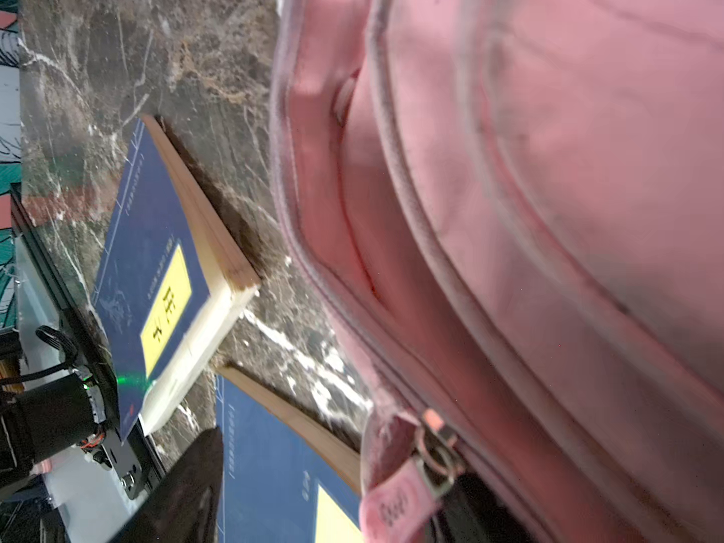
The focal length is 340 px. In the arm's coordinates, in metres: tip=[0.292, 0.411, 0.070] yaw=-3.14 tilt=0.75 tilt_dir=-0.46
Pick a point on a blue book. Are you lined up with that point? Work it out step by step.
Blue book: at (289, 498)
Where the gripper would land if lowered straight down: (399, 369)
Gap right in the image: about -0.054 m
Gap up in the image: about -0.081 m
Image right, in the arm's axes = (cos(yaw), sin(yaw)) = (cos(-3.14), sin(-3.14)) = (-1.000, -0.002)
Image up, in the arm's axes = (-sin(yaw), cos(yaw)) = (0.002, -1.000)
Move = gap right * image right + gap up * image up = -0.054 * (-1.000, -0.002) + (-0.081) * (0.002, -1.000) = (0.054, 0.081) m
New position = tip + move = (0.292, 0.411) + (0.054, 0.081) = (0.346, 0.492) m
Distance to move = sqrt(0.054^2 + 0.081^2) = 0.097 m
Lined up (within 0.02 m)? 0.097 >= 0.02, so no
